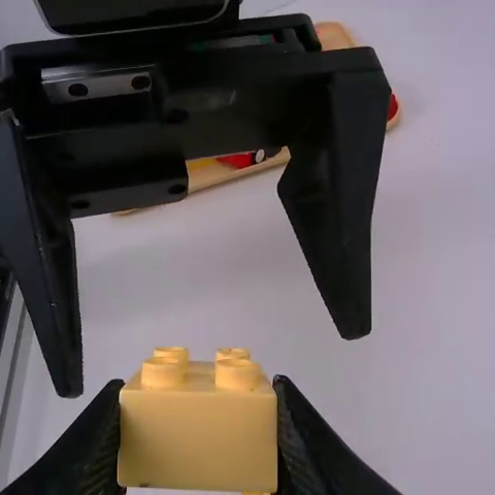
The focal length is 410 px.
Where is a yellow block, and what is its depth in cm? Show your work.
Location: (198, 420)
Opposite edges: (121, 416), (276, 421)
Span in the image = sqrt((276 - 121)^2 + (421 - 416)^2) = 155 px
True span ≈ 3.0 cm
Distance from the camera = focal length * true span / span in the image = 410 * 3.0 / 155 = 7.9 cm
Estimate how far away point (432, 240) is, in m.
0.359
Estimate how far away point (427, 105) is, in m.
0.454
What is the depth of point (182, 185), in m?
0.163
